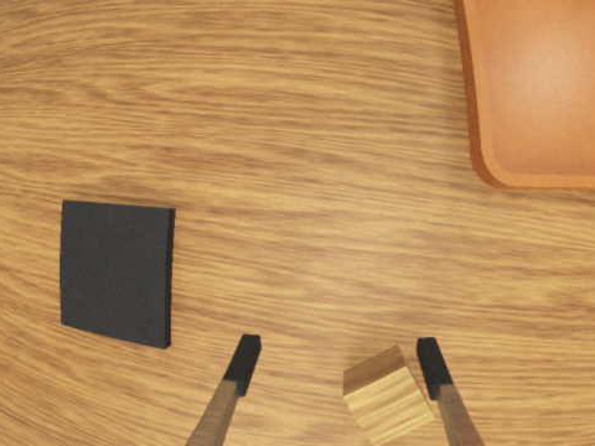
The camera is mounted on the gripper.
Measure the straight-line distance from the tile at (117, 270) to the tray at (569, 96). Give it in centimeters.
27.9
Distance from camera: which is greater, the block at (386, 397) or the spot at (98, 419)?
spot at (98, 419)
need distance the spot at (82, 108) to the block at (386, 397)
Give it in centimeters.
24.2
I want to know how far the spot at (82, 108) is from the camera. Give it in centimeters.
21.5
Can you tell how far the tray at (569, 96) is from the camera? Give it in centimeters.
17.3
is the camera less than 48 cm away from the tile at (117, 270)
(Y/N)
Y
